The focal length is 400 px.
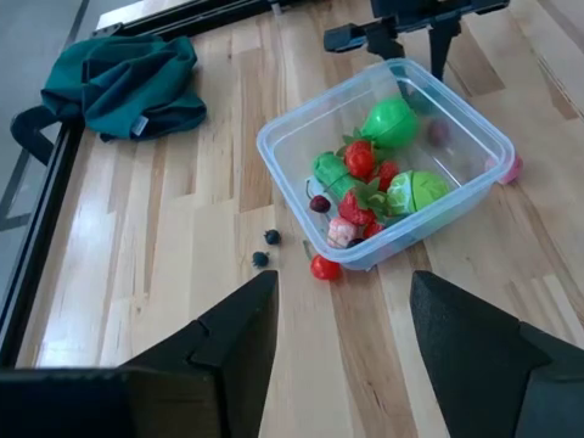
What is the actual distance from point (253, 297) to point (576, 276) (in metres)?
0.30

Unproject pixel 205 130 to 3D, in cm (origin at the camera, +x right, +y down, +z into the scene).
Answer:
(-10.7, -11.0, 49.9)

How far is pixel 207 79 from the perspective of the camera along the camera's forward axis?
1.820ft

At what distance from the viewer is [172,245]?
0.42 m

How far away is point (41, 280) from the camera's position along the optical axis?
0.44 metres

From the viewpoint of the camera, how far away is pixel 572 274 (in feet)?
0.93

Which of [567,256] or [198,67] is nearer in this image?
[567,256]

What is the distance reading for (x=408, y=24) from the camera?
34.5 cm

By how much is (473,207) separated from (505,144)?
72 millimetres

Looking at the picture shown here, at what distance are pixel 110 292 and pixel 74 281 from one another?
5.2 centimetres

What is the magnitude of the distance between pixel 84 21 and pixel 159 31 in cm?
267.5

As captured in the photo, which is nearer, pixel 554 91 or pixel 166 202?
pixel 554 91

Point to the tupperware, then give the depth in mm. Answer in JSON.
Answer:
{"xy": [386, 159], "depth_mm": 375}

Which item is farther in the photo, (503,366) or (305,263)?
(305,263)

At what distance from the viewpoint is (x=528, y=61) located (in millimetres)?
402

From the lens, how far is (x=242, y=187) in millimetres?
430

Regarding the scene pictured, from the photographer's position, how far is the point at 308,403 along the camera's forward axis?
29.5 centimetres

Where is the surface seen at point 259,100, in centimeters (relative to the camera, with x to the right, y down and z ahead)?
(-4.0, -14.9, 49.9)
